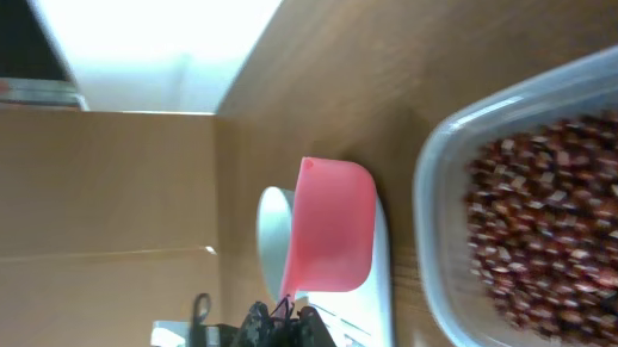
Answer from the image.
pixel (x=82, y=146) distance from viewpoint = 1058mm
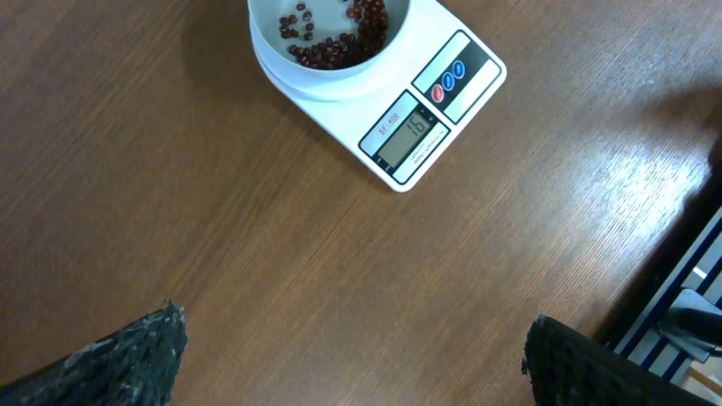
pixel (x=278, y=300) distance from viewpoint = 342mm
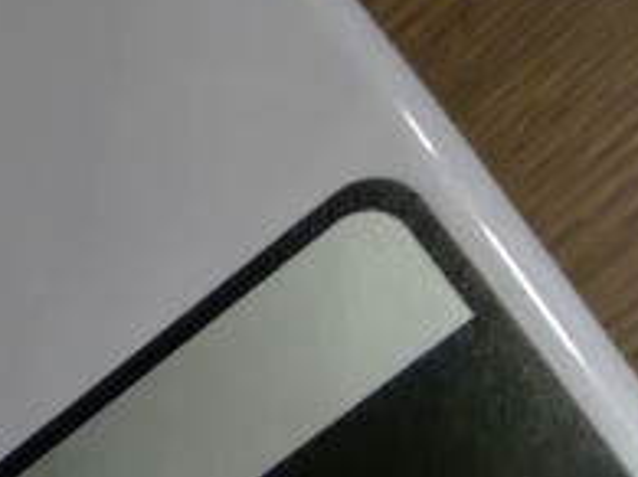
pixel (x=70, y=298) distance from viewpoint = 83mm
